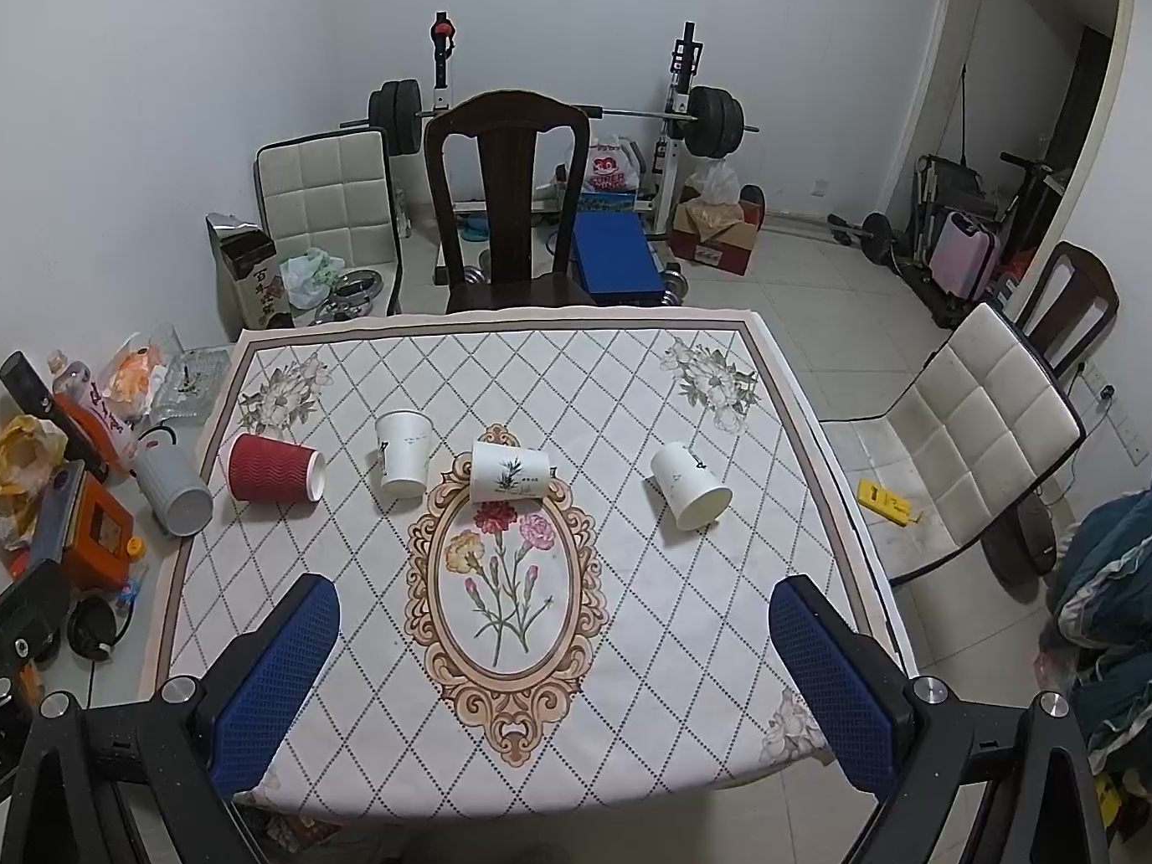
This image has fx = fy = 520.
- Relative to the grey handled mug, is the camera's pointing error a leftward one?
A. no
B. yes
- A
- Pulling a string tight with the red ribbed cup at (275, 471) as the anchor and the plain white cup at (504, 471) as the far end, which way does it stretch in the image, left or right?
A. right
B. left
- A
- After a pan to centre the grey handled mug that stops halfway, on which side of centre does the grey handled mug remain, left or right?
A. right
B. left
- B
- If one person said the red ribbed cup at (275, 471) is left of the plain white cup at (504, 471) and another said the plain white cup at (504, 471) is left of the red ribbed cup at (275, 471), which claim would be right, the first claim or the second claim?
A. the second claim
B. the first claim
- B
